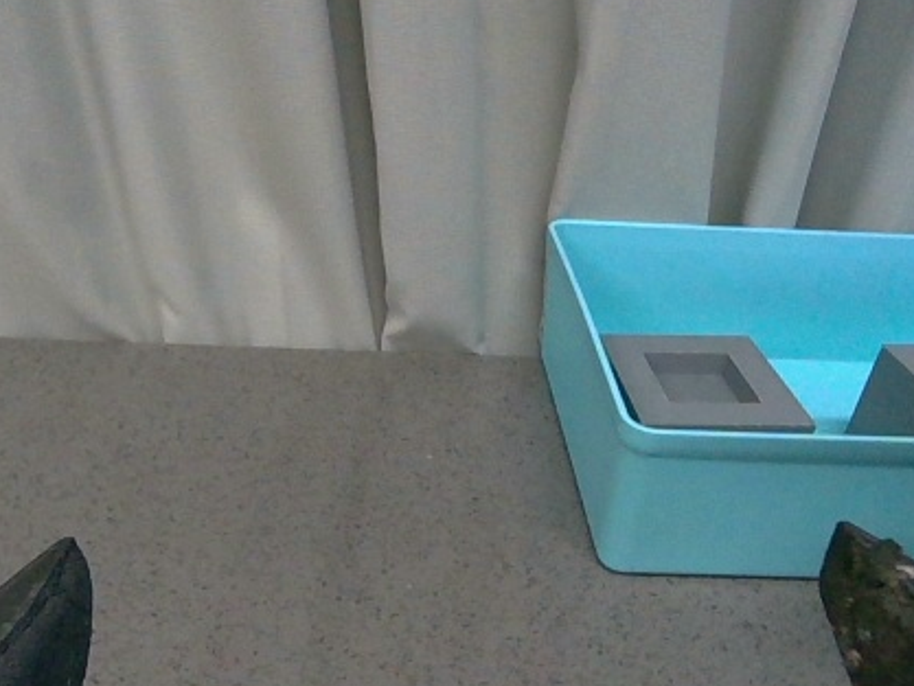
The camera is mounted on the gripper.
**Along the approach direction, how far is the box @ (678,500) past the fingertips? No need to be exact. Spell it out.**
ten inches

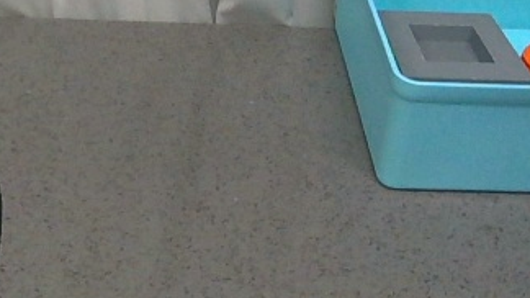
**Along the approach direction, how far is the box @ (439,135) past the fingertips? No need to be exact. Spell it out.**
ten inches

